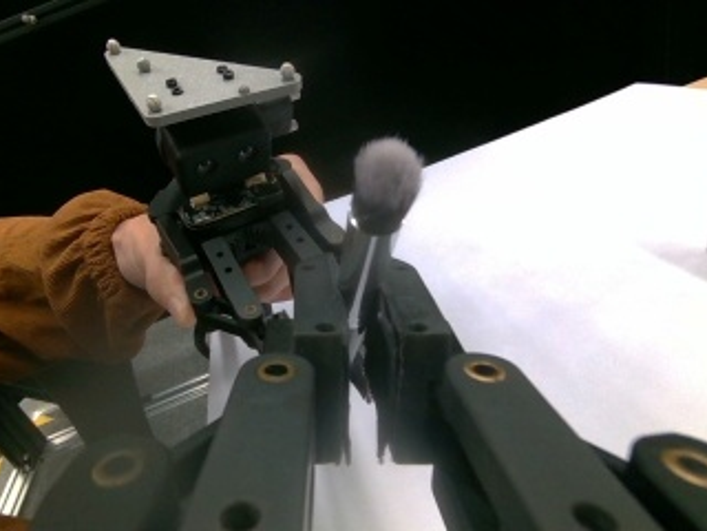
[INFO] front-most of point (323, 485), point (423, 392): point (423, 392)
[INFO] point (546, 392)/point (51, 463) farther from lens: point (51, 463)
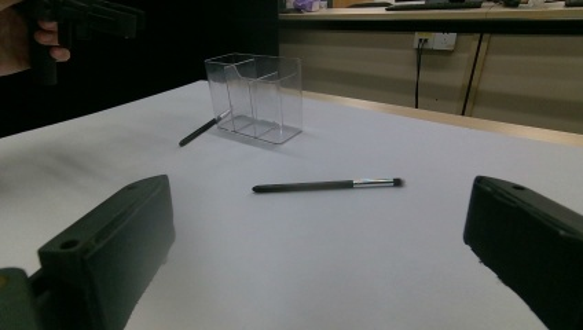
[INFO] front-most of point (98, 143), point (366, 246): point (366, 246)
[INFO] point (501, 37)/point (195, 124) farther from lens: point (501, 37)
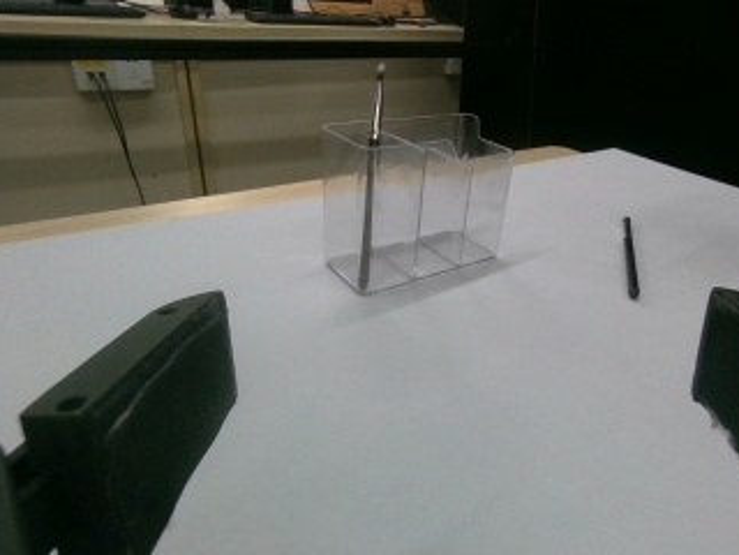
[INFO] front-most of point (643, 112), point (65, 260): point (65, 260)
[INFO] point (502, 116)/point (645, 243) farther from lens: point (502, 116)
